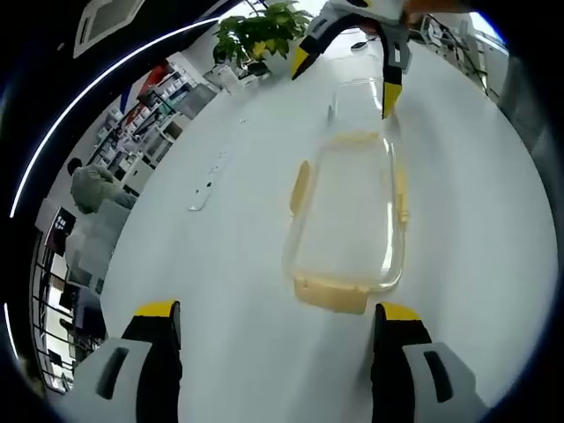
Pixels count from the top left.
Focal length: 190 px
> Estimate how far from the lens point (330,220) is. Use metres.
About 0.18 metres.
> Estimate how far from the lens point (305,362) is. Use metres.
About 0.12 metres.
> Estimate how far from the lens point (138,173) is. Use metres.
About 2.04 metres.
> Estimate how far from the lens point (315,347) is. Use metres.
About 0.13 metres.
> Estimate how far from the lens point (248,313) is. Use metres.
About 0.17 metres.
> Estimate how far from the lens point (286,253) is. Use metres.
About 0.19 metres.
